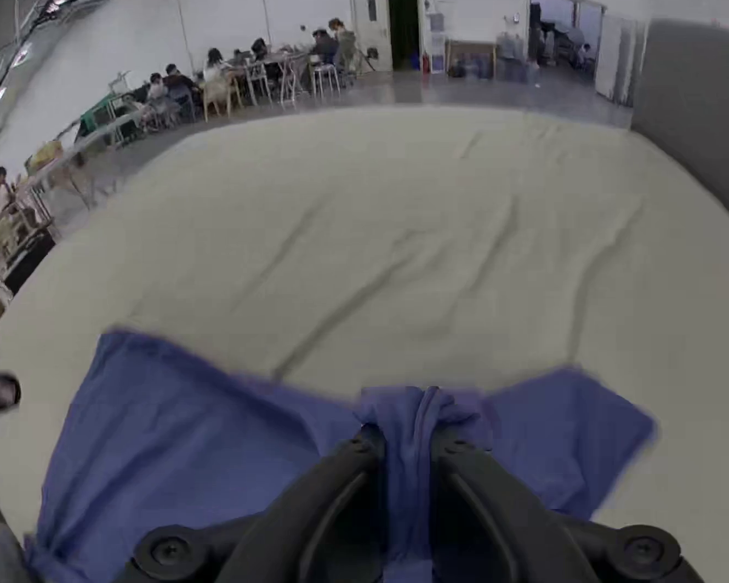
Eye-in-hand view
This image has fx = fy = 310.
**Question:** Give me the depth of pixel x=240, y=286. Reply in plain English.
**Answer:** It's 39.9cm away.

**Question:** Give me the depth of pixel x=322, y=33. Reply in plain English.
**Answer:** It's 424.9cm away.

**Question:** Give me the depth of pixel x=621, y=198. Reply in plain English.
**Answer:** It's 45.2cm away.

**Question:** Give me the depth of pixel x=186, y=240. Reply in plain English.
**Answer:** It's 51.8cm away.

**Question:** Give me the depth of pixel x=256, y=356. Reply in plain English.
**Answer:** It's 31.5cm away.

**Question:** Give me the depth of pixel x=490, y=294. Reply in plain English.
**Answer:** It's 33.0cm away.

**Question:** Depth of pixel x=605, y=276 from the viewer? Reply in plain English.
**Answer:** Maybe 32.3cm.

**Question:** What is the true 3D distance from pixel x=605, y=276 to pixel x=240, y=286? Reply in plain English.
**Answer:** ~48.1cm

